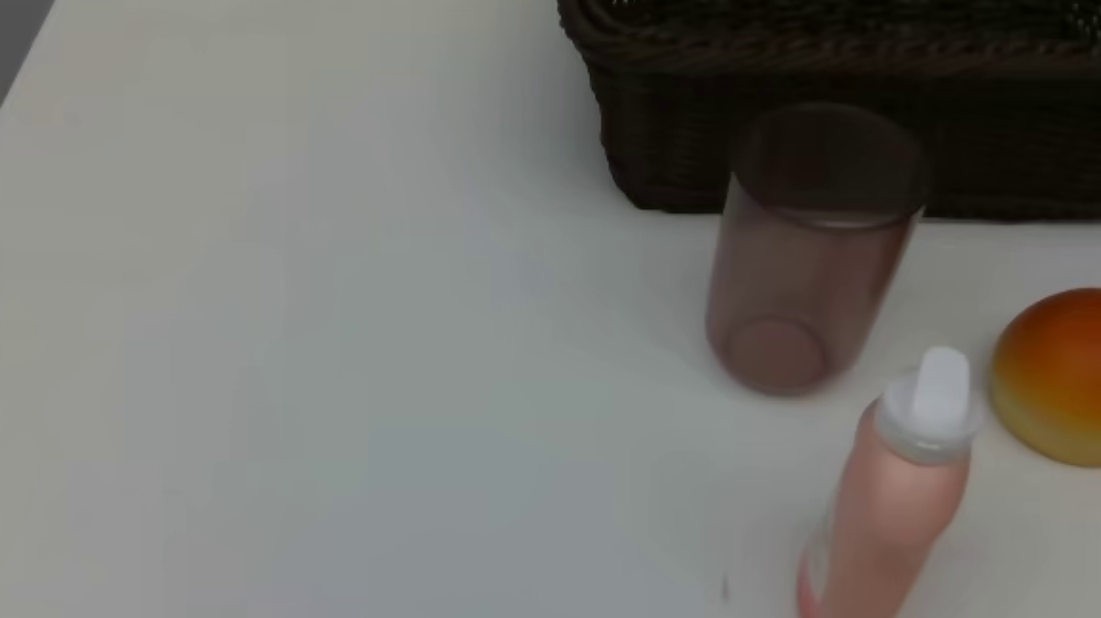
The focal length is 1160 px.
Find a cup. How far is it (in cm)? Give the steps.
Pixel: (830, 182)
Opposite edges: (740, 382), (858, 109)
Size in the image = √((858 − 740)² + (382 − 109)²) = 297 px
True size ≈ 11.2 cm
Distance = focal length × true size / size in the image = 1160 × 11.2 / 297 = 43.7 cm
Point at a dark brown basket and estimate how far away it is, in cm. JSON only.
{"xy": [979, 60], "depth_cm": 44.2}
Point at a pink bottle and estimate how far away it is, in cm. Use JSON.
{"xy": [907, 464], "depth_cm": 33.1}
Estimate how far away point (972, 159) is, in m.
0.489
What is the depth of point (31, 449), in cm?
45.8
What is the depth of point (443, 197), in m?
0.538
